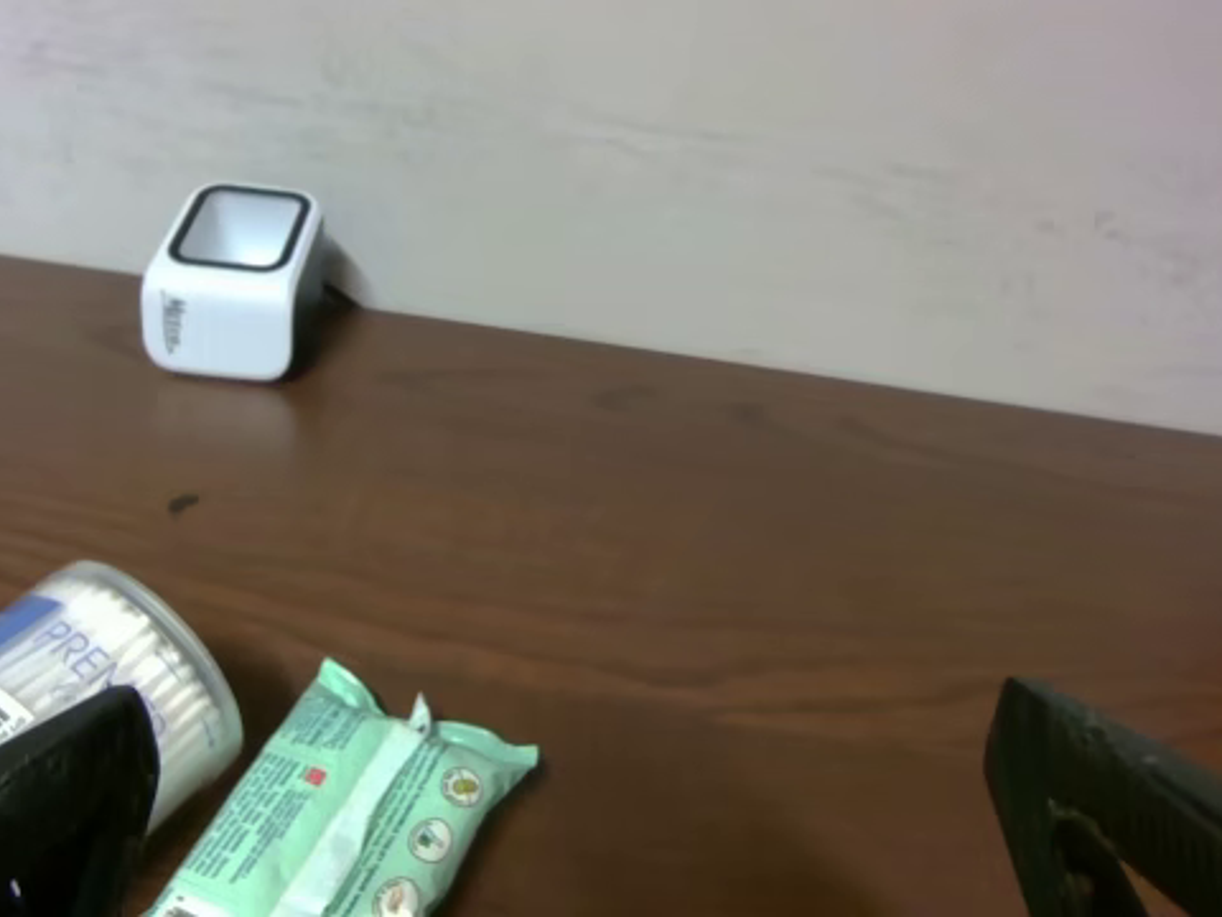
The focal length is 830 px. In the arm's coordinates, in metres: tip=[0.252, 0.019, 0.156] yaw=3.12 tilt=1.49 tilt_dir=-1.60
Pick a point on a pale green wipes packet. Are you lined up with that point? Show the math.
Pale green wipes packet: at (365, 798)
Going straight down, the gripper lands: below the image
Error right in the image ≈ -0.043 m
Error up in the image ≈ 0.091 m
Image right, in the arm's axes = (cos(yaw), sin(yaw)) = (cos(3.12), sin(3.12)) = (-1.000, 0.022)
Image up, in the arm's axes = (-sin(yaw), cos(yaw)) = (-0.022, -1.000)
Move = error right × image right + error up × image up = -0.043 × (-1.000, 0.022) + 0.091 × (-0.022, -1.000) = (0.041, -0.092) m
New position = tip + move = (0.252, 0.019) + (0.041, -0.092) = (0.293, -0.073) m
Length of the move = √(0.041² + (-0.092)²) = 0.101 m
Lined up (within 0.02 m)? 0.101 ≥ 0.02, so no
